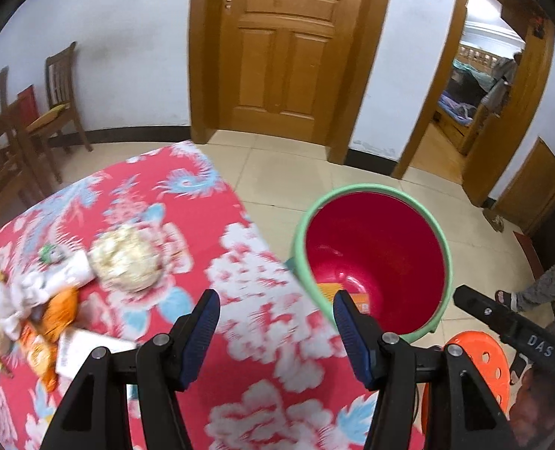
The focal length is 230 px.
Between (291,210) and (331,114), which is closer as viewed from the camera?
(291,210)

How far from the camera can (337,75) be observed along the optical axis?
3.757 feet

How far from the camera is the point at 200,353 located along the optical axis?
81 mm

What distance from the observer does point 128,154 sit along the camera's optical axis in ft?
4.188

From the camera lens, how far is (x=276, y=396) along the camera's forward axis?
0.476 feet

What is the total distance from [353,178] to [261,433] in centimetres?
134.6

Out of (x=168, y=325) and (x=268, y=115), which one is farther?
(x=268, y=115)

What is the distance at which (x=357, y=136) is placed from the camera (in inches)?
48.78

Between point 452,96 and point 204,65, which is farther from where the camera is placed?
point 452,96

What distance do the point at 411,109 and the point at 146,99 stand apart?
161.0 centimetres

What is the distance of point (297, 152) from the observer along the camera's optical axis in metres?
1.411

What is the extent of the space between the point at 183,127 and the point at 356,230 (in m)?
1.327

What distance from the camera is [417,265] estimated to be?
34.6 centimetres

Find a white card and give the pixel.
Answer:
[82, 348]

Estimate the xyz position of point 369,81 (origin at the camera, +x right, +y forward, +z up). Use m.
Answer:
(0.477, 0.975, 0.761)

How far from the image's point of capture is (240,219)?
26.4 cm

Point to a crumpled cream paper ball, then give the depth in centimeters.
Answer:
(125, 258), 16.8 centimeters

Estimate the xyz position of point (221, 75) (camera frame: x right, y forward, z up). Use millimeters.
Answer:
(-360, 1221, 959)

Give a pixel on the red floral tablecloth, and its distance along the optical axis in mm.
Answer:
(243, 279), 214 mm

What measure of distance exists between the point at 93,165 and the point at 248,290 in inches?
65.60
